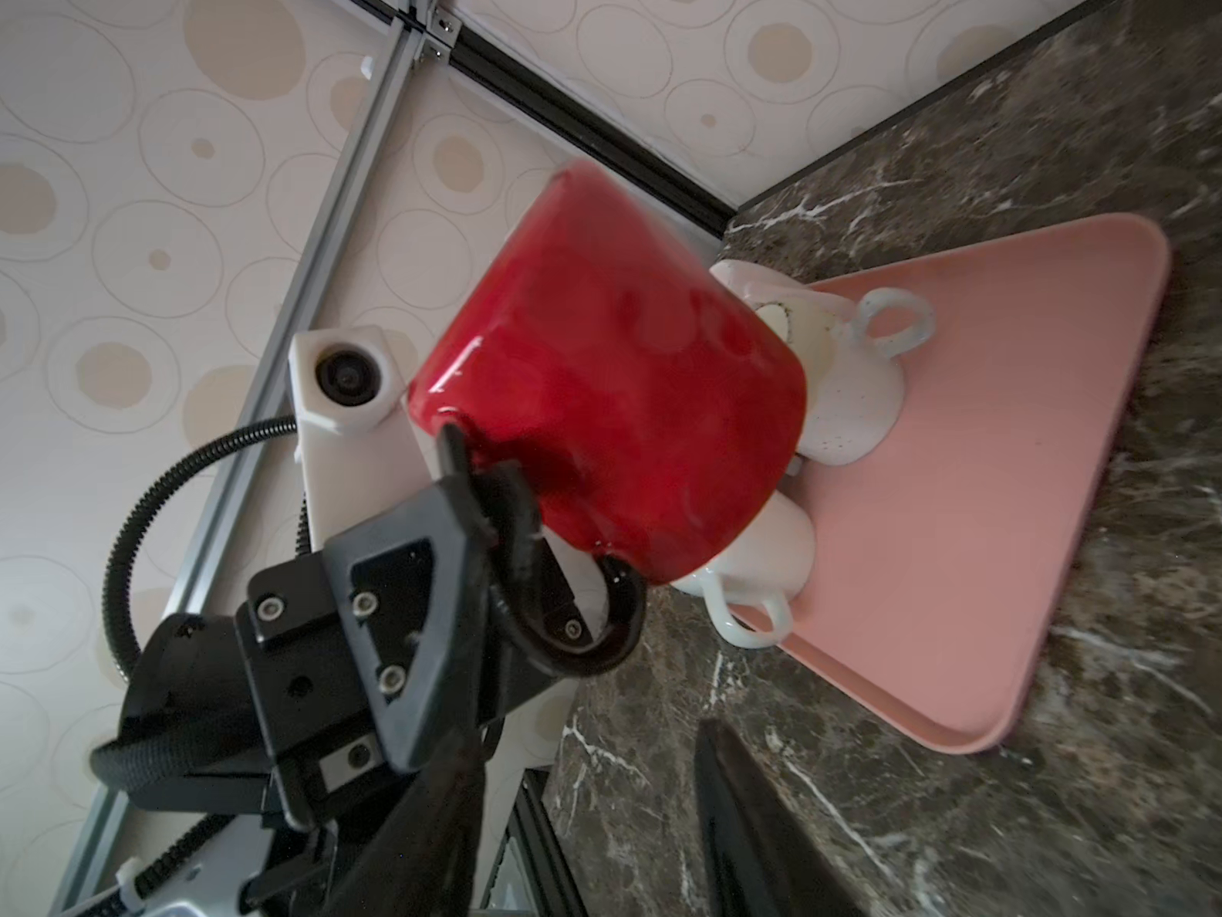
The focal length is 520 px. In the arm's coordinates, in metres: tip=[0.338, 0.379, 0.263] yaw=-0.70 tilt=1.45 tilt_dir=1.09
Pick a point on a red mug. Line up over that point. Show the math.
Red mug: at (603, 369)
Going straight down, the gripper lands at: (1217, 891)
Gap right in the image: about 0.034 m (as if seen from straight overhead; perspective puts the point's pixel left of the landing spot)
Gap up in the image: about 0.060 m
Image right, in the arm's axes = (cos(yaw), sin(yaw)) = (cos(-0.70), sin(-0.70)) = (0.765, -0.644)
Image up, in the arm's axes = (-sin(yaw), cos(yaw)) = (0.644, 0.765)
Move = gap right * image right + gap up * image up = 0.034 * (0.765, -0.644) + 0.060 * (0.644, 0.765) = (0.065, 0.024) m
Goal = tip + move = (0.338, 0.379) + (0.065, 0.024) = (0.403, 0.403) m
Distance to move = sqrt(0.065^2 + 0.024^2) = 0.069 m
Lined up to begin with (within 0.02 m)? 0.069 >= 0.02, so no
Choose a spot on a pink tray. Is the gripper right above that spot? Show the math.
Pink tray: at (948, 523)
Going straight down, the gripper lands at: (1217, 891)
Gap right in the image: about -0.005 m
Gap up in the image: about 0.155 m
Image right, in the arm's axes = (cos(yaw), sin(yaw)) = (cos(-0.70), sin(-0.70)) = (0.765, -0.644)
Image up, in the arm's axes = (-sin(yaw), cos(yaw)) = (0.644, 0.765)
Move = gap right * image right + gap up * image up = -0.005 * (0.765, -0.644) + 0.155 * (0.644, 0.765) = (0.096, 0.122) m
Goal = tip + move = (0.338, 0.379) + (0.096, 0.122) = (0.434, 0.501) m
Distance to move = sqrt(0.096^2 + 0.122^2) = 0.155 m
Lined up (within 0.02 m)? 0.155 >= 0.02, so no
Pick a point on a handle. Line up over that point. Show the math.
Handle: at (881, 298)
Going straight down, the gripper lands at: (1217, 891)
Gap right in the image: about 0.052 m (as if seen from straight overhead; perspective puts the point's pixel left of the landing spot)
Gap up in the image: about 0.258 m
Image right, in the arm's axes = (cos(yaw), sin(yaw)) = (cos(-0.70), sin(-0.70)) = (0.765, -0.644)
Image up, in the arm's axes = (-sin(yaw), cos(yaw)) = (0.644, 0.765)
Move = gap right * image right + gap up * image up = 0.052 * (0.765, -0.644) + 0.258 * (0.644, 0.765) = (0.206, 0.164) m
Goal = tip + move = (0.338, 0.379) + (0.206, 0.164) = (0.544, 0.543) m
Distance to move = sqrt(0.206^2 + 0.164^2) = 0.263 m
Lined up to begin with (within 0.02 m)? 0.263 >= 0.02, so no
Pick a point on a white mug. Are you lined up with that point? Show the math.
White mug: at (757, 571)
Going straight down, the gripper lands at: (1217, 891)
Gap right in the image: about -0.105 m
Gap up in the image: about 0.173 m
Image right, in the arm's axes = (cos(yaw), sin(yaw)) = (cos(-0.70), sin(-0.70)) = (0.765, -0.644)
Image up, in the arm's axes = (-sin(yaw), cos(yaw)) = (0.644, 0.765)
Move = gap right * image right + gap up * image up = -0.105 * (0.765, -0.644) + 0.173 * (0.644, 0.765) = (0.031, 0.200) m
Goal = tip + move = (0.338, 0.379) + (0.031, 0.200) = (0.369, 0.579) m
Distance to move = sqrt(0.031^2 + 0.200^2) = 0.202 m
Lined up (within 0.02 m)? 0.202 >= 0.02, so no
